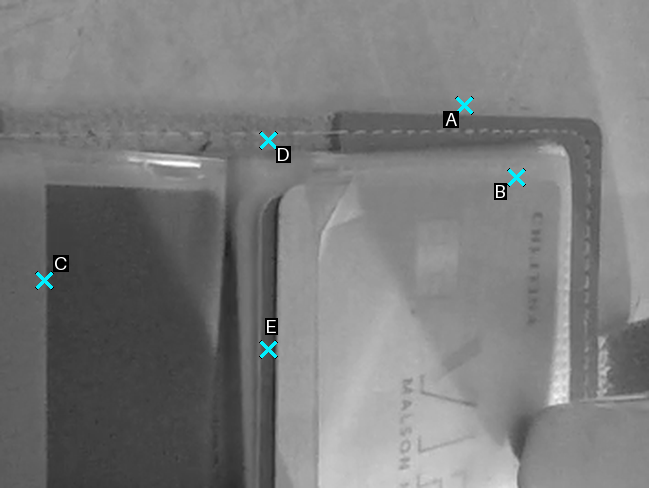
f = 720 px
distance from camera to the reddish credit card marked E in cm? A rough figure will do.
9
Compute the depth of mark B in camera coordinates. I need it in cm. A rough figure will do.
11
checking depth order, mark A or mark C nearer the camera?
mark C
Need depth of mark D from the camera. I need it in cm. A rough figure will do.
10
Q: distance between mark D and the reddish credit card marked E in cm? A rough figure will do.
3
